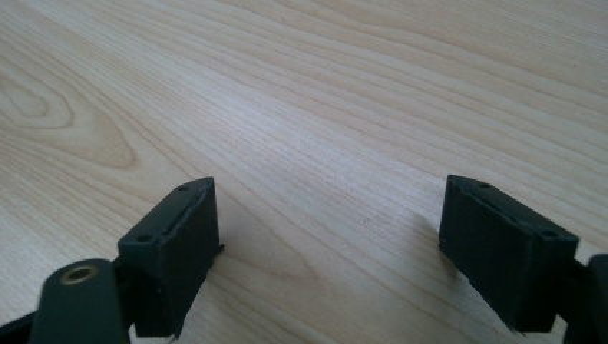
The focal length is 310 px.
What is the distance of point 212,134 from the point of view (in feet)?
0.41

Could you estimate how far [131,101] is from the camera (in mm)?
134

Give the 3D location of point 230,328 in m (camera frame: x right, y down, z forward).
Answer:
(-0.021, 0.046, 0.092)

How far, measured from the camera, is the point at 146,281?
6.1 cm

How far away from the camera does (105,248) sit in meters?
0.10

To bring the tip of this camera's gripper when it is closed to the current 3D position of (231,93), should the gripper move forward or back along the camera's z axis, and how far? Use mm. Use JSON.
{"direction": "forward", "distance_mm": 24}

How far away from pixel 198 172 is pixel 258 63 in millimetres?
61

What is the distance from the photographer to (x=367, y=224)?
10.8 cm

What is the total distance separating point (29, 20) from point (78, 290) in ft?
0.58

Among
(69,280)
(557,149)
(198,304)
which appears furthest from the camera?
(557,149)

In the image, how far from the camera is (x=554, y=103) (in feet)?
0.45

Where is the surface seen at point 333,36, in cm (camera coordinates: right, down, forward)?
(1.5, -6.8, 15.6)

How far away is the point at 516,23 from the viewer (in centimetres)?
16.2

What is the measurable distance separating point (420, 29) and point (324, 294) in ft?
0.46

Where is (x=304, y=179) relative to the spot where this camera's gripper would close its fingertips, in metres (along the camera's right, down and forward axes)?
(-0.008, -0.006, 0.004)

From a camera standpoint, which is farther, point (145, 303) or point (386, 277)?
point (386, 277)

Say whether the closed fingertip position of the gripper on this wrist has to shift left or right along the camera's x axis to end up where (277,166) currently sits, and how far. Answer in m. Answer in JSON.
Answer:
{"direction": "left", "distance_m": 0.019}

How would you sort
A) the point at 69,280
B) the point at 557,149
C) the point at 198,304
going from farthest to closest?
the point at 557,149 > the point at 198,304 > the point at 69,280

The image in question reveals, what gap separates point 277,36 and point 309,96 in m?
0.04

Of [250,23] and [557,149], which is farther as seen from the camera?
[250,23]

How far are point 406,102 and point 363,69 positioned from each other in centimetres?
2.6

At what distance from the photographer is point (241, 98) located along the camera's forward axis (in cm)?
13.5

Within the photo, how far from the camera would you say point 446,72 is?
145mm

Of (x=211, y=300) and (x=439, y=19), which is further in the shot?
(x=439, y=19)

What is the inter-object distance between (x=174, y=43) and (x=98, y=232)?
0.315 ft

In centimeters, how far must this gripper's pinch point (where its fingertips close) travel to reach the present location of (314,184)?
0.7

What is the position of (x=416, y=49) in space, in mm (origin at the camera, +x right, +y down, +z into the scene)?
(56, -61, 152)
